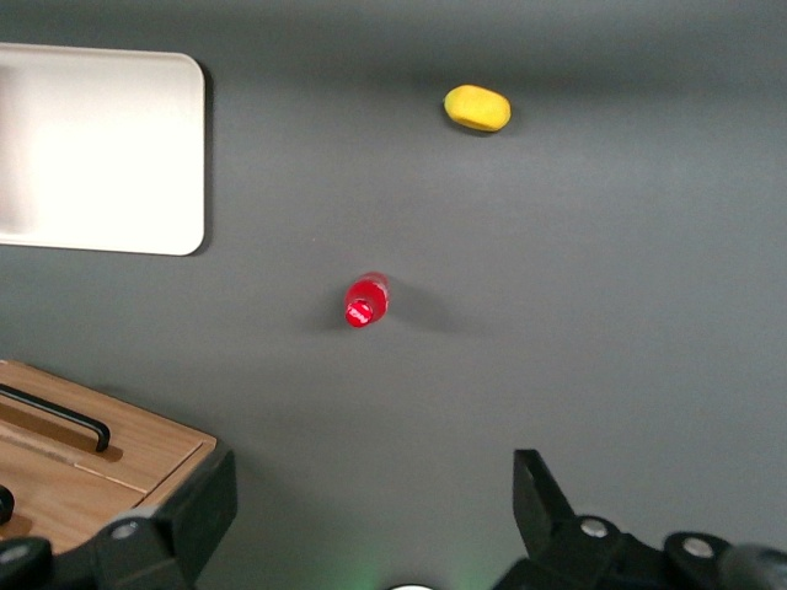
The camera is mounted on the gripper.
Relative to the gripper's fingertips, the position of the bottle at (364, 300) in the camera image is higher.
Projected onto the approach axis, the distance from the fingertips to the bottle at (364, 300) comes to 14 inches.
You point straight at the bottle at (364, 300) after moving 1 inch to the left and 0 inches up.
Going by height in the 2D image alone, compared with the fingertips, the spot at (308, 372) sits higher.
